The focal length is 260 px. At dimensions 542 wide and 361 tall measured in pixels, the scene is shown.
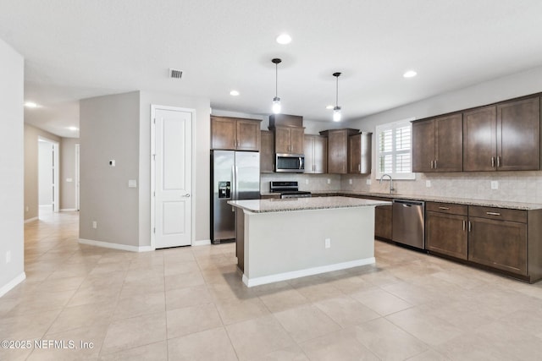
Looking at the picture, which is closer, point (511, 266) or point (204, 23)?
point (204, 23)

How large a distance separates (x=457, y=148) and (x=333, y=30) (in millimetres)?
2868

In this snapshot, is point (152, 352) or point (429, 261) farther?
point (429, 261)

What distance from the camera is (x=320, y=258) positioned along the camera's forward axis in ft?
11.1

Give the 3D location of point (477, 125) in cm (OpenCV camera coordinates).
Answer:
(297, -79, 378)

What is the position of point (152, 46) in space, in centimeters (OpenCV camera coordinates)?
(-129, -145, 285)

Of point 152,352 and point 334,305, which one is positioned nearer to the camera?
point 152,352

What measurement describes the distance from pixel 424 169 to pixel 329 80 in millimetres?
2300

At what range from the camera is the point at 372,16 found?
7.55ft

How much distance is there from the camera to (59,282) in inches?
119

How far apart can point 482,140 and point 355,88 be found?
1947 millimetres

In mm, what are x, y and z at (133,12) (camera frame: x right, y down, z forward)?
(-1179, -1443, 2248)

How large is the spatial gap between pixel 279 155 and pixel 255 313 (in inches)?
151

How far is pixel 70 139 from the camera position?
30.7 ft

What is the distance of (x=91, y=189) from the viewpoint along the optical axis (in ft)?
15.3

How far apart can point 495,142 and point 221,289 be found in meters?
4.06

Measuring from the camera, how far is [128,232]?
443cm

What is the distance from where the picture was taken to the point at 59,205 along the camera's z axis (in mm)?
9086

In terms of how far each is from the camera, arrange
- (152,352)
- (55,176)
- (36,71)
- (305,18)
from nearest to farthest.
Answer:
(152,352) → (305,18) → (36,71) → (55,176)

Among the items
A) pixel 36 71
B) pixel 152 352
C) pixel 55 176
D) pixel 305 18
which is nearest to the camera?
pixel 152 352

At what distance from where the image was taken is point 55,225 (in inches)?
256

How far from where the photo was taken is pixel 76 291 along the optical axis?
111 inches

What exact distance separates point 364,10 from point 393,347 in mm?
2672
